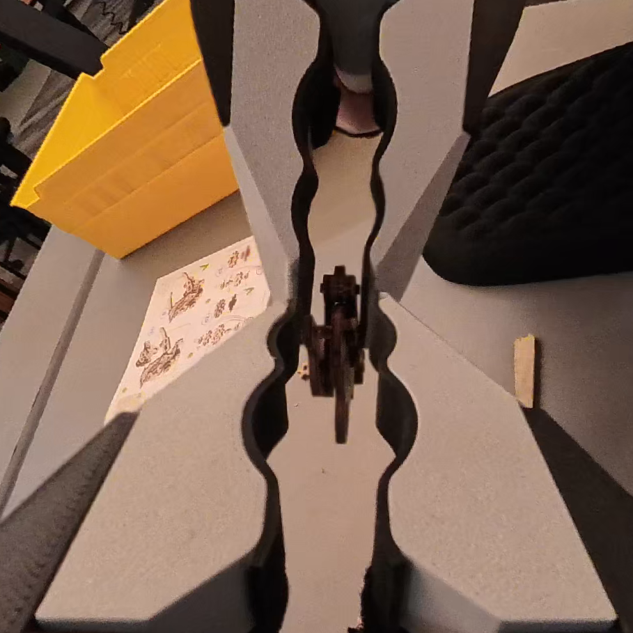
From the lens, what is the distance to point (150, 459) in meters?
0.085

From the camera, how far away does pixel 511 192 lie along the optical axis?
10.52 inches

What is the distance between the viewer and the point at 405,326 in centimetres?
11.7

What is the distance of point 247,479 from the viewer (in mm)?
81

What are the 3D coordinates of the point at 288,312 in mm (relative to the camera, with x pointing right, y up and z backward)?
(-6, 0, -124)

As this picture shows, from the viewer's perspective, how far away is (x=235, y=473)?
8.2 cm

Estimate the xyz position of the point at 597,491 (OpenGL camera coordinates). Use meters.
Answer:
(0.040, -0.025, -0.076)

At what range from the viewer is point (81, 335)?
1.723 feet

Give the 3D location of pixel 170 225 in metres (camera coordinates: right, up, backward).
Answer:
(-0.131, 0.080, -0.526)

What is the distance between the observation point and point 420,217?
0.155 meters

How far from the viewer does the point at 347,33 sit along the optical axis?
186mm

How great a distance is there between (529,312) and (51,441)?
38.2 cm

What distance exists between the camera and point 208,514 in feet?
0.248
